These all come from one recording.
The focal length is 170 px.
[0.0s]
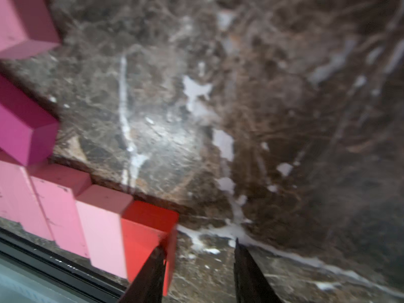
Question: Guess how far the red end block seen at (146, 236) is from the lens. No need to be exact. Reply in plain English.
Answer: It's roughly 9 centimetres from the lens.

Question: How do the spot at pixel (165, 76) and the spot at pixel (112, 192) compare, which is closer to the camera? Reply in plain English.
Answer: Going with the spot at pixel (165, 76).

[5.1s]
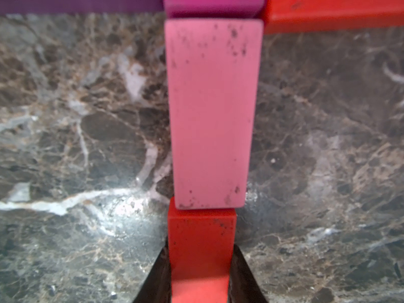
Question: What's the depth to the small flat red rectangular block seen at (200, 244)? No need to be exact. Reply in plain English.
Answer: 8 centimetres or so.

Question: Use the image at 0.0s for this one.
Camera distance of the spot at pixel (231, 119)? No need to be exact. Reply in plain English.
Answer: Depth: 7 centimetres.

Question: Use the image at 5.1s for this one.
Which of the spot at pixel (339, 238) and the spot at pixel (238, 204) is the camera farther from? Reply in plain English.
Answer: Probably the spot at pixel (339, 238).

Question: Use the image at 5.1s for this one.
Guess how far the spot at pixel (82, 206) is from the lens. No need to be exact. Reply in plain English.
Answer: Estimated at 8 centimetres.

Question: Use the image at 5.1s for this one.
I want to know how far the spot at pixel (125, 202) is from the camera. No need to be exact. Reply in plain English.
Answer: Its depth is about 8 centimetres.

